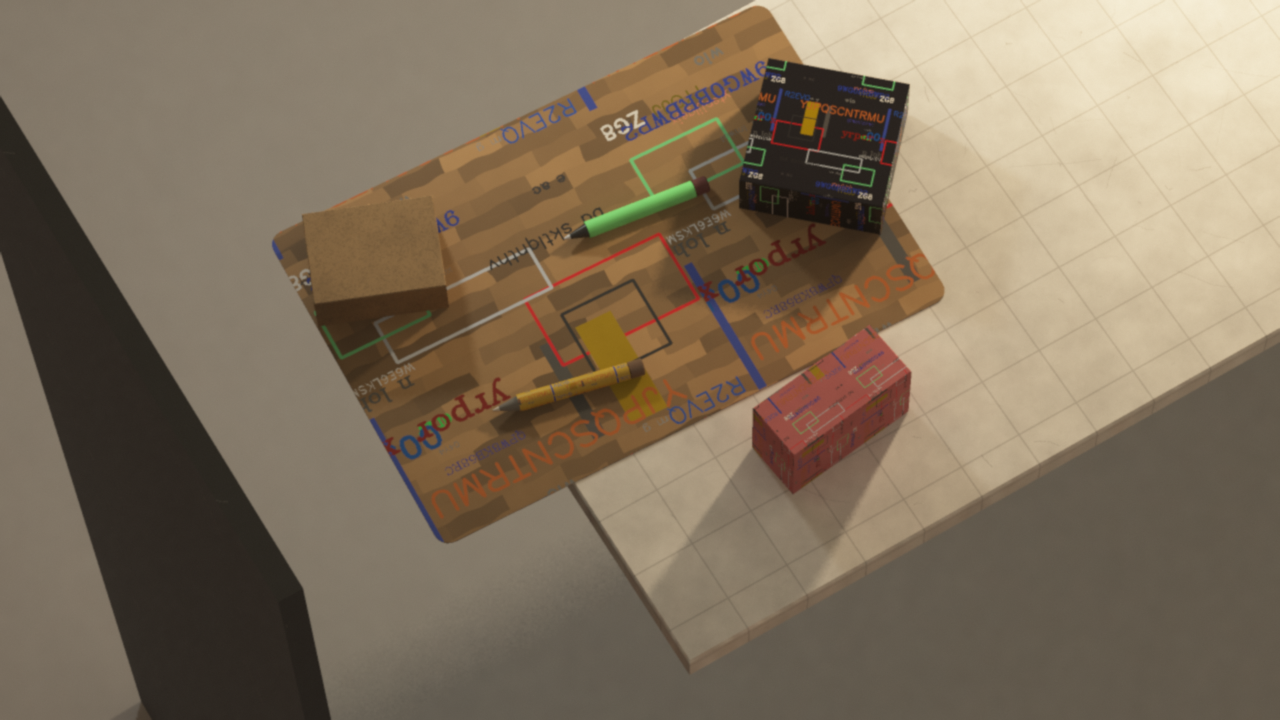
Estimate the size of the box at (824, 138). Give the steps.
Actual size ≈ 13.2 cm
Opposite edges: (809, 220), (837, 71)
Size in the image = √((837 - 809)² + (220 - 71)²) = 152 px
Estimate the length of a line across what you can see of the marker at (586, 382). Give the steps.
Actual size ≈ 13.1 cm
Opposite edges: (493, 410), (643, 366)
Size in the image = √((643 - 493)² + (410 - 366)²) = 156 px
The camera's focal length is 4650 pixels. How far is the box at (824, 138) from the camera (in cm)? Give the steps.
Depth = focal length × actual size / size in the image = 4650 × 13.2 / 152 = 403.8 cm
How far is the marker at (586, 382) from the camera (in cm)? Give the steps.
Depth = focal length × actual size / size in the image = 4650 × 13.1 / 156 = 390.5 cm
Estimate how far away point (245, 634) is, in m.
3.509
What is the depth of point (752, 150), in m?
3.959
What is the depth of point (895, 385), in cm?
383.9
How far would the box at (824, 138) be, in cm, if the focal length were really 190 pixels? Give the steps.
Depth = focal length × actual size / size in the image = 190 × 13.2 / 152 = 16.5 cm
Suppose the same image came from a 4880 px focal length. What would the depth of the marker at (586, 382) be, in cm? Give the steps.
Depth = focal length × actual size / size in the image = 4880 × 13.1 / 156 = 409.8 cm
